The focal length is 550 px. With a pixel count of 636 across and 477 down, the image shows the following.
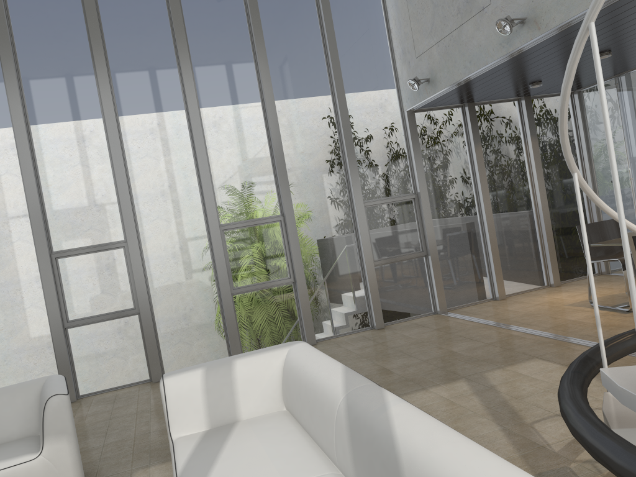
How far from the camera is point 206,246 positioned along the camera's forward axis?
647 centimetres

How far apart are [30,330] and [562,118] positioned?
228 inches

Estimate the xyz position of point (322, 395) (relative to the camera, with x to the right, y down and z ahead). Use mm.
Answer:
(19, 741, 2593)

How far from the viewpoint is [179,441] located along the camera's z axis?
3.06 m

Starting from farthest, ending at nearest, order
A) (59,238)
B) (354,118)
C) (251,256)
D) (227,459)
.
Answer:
(354,118)
(251,256)
(59,238)
(227,459)

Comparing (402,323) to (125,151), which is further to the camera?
(402,323)

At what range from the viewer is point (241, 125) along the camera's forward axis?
662 centimetres

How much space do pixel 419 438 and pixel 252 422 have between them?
5.26 ft

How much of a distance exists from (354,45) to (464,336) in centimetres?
388

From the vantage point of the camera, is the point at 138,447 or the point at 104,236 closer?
the point at 138,447

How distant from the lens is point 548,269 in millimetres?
7786

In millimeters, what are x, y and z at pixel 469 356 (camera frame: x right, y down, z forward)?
(1397, 1088, 5066)

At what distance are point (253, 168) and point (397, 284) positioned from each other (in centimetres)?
238

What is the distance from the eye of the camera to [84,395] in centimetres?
605

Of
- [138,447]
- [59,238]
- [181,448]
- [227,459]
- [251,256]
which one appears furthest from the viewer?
[251,256]

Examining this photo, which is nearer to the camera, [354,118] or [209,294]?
[209,294]

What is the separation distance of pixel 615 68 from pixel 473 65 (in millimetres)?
2315

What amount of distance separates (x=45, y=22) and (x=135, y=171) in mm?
1855

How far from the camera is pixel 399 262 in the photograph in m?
7.18

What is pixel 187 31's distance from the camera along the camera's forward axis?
21.2ft

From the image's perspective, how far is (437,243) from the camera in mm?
7345

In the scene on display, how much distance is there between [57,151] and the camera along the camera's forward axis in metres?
6.03

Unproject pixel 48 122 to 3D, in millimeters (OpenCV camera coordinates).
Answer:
(-2944, -1264, 6008)
